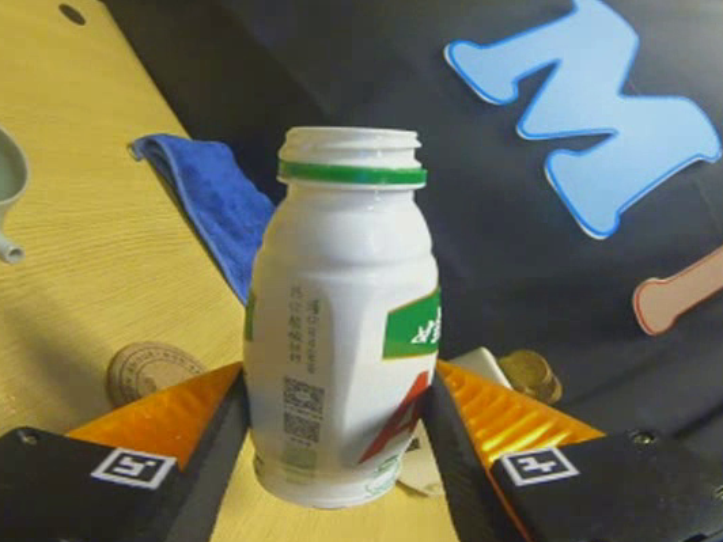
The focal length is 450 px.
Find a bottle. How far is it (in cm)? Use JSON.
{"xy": [345, 271], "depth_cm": 10.1}
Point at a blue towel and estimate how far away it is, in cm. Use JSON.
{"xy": [224, 205], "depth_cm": 41.9}
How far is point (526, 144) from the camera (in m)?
0.476
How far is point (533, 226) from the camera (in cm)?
48.4
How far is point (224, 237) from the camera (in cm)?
39.2
